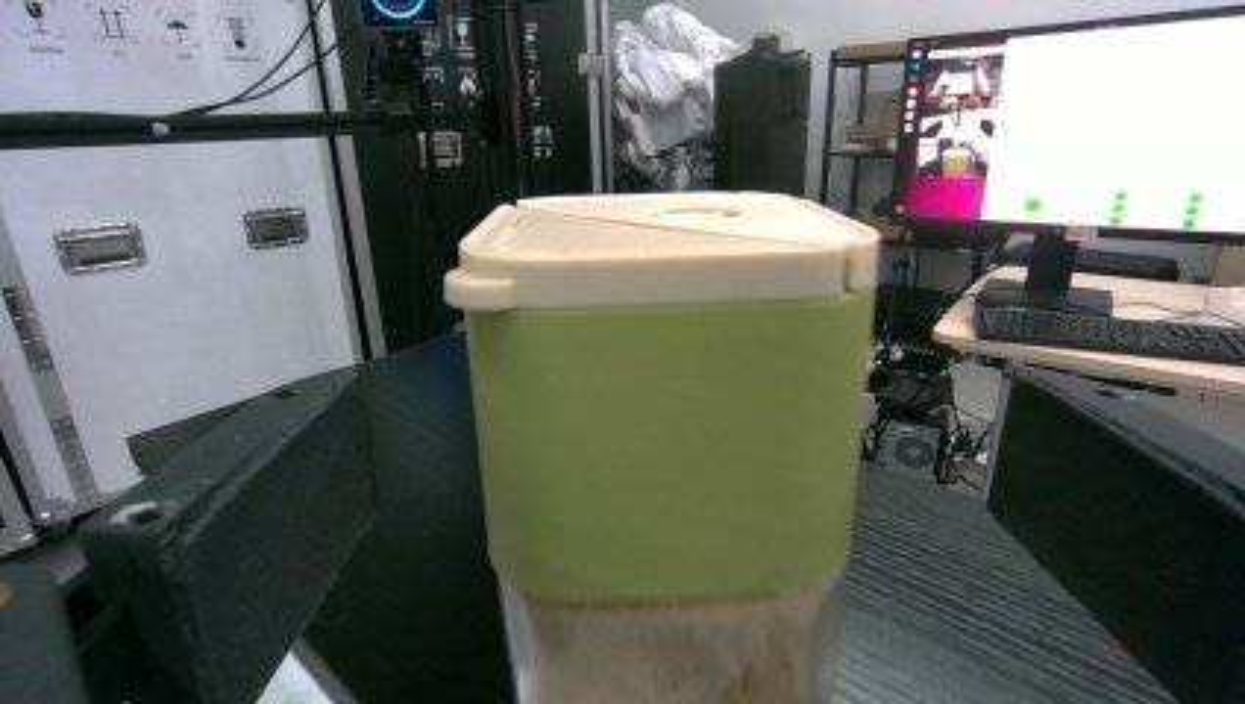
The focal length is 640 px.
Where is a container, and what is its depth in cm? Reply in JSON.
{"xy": [668, 309], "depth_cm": 7.9}
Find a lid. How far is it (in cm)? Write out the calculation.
Pixel: (679, 247)
Edges: (463, 255), (877, 241)
Apparent span = √((877 - 463)² + (255 - 241)²) = 414 px
Real span ≈ 5.3 cm
Distance = focal length × real span / apparent span = 640 × 5.3 / 414 = 8.2 cm
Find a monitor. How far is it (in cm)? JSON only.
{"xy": [1073, 133], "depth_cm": 110.8}
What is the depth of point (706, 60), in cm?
263.0
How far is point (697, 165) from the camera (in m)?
2.398
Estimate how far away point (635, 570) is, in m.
0.091
